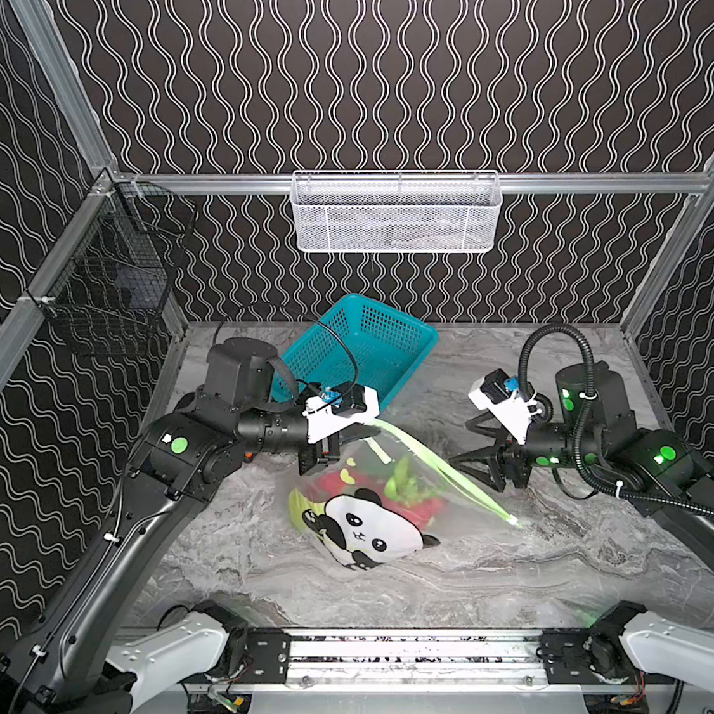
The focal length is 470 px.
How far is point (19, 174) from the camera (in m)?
0.72
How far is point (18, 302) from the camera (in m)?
0.71
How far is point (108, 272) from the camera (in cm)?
96.6
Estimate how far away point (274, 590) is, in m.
0.83
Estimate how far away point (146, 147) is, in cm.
91.9
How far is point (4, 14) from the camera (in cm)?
69.9
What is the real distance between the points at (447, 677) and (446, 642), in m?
0.05
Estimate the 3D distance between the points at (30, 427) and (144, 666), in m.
0.45
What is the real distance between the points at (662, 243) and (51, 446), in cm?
129.9
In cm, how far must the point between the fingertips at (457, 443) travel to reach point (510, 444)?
10.1
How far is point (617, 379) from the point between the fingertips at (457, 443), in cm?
23.9
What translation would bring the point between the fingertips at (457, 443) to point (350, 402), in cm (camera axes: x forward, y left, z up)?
-19.3, 14.1, 7.0
